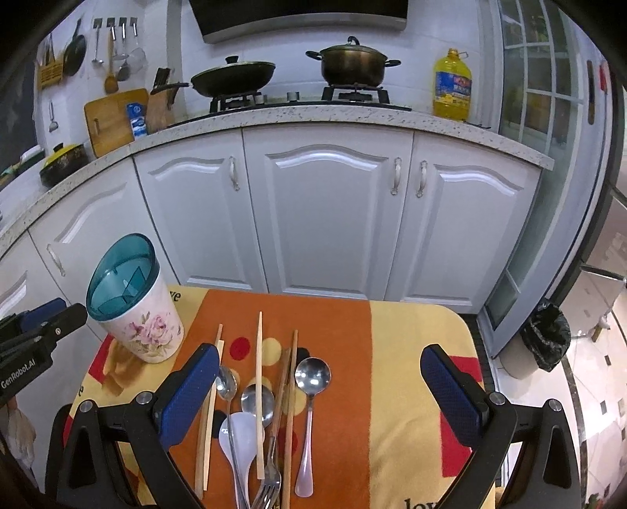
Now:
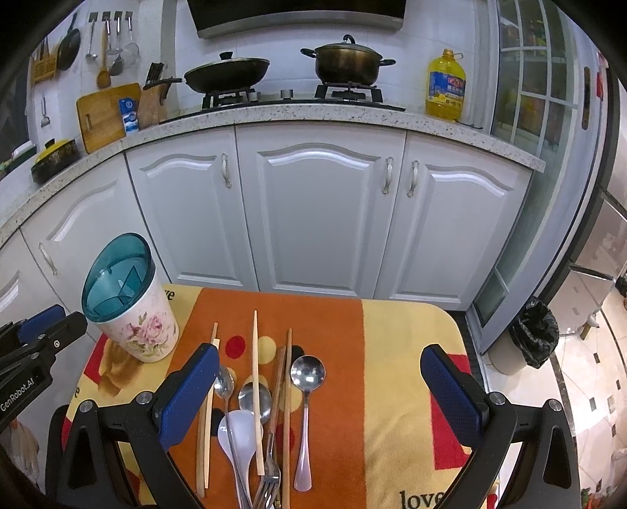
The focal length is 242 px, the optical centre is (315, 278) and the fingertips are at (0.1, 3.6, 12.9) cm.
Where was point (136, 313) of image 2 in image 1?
[139, 312]
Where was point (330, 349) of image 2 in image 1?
[336, 352]
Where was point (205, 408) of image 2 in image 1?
[207, 409]
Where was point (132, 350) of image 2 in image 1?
[136, 350]
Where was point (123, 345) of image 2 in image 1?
[127, 345]
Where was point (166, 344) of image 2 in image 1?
[170, 345]
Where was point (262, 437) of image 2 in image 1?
[264, 440]
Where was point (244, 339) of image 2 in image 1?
[248, 341]
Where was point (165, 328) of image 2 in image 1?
[169, 328]
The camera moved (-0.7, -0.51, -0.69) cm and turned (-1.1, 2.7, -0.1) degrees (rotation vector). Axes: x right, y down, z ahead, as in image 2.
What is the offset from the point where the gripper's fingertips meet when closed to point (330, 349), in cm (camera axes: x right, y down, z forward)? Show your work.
Same point in image 1: (336, 352)
Lens distortion: small
Corrected for the turn = (336, 352) rotated by (1.1, -2.7, 0.1) degrees = (324, 347)
Parallax in x = 324 - 330 = -6 px, too small to triangulate
Depth by eye ~ 30.2 cm
Right of the camera ~ 1.9 cm
Down from the camera ~ 9.2 cm
From the fingertips = (right, down, depth) - fingertips = (1.9, 9.2, 30.2) - (0.1, 3.6, 12.9) = (1.8, 5.6, 17.3) cm
Would the fingertips close on that exact spot? no
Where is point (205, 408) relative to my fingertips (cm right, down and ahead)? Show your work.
Same point in image 1: (207, 409)
Lens distortion: large, but it mostly cancels out here
Corrected for the turn = (207, 409) rotated by (1.1, -2.7, 0.1) degrees = (194, 406)
Parallax in x = 194 - 205 = -11 px
Pixels from centre = 194 - 315 = -121 px
Depth = (focal length * move right - pixels from centre * move ahead) / parallax = (242 * (-0.7) - (-121) * (-0.69)) / (-11) = (-169.4 - 83.49) / (-11) = -252.89 / (-11) = 23.0 cm
Right of the camera ~ -12.8 cm
Down from the camera ~ 15.0 cm
From the fingertips = (right, down, depth) - fingertips = (-12.8, 15.0, 23.0) - (0.1, 3.6, 12.9) = (-12.9, 11.4, 10.1) cm
Would the fingertips close on that exact spot? no
